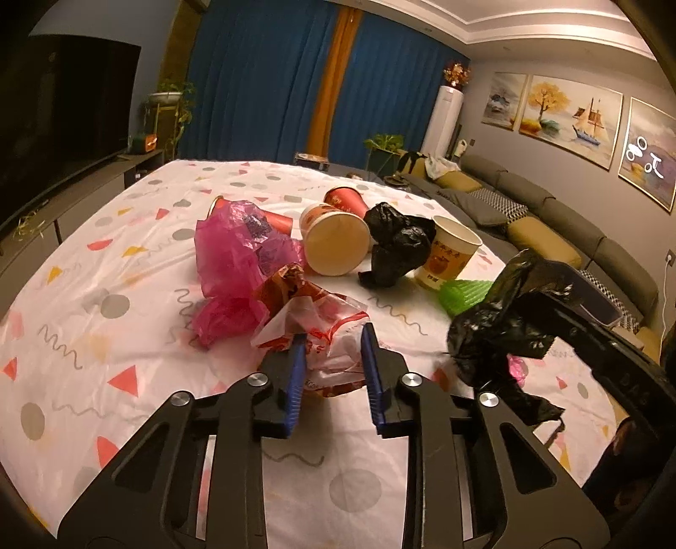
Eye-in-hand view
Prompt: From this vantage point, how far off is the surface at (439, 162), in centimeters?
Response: 259.9 cm

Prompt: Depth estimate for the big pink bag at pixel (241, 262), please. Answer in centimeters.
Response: 16.2 cm

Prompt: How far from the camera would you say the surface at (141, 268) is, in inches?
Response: 8.4 in

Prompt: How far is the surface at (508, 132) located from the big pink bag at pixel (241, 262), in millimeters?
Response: 3234 mm

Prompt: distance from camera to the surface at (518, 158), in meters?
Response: 2.045 m

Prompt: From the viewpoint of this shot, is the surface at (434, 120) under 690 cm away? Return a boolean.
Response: true

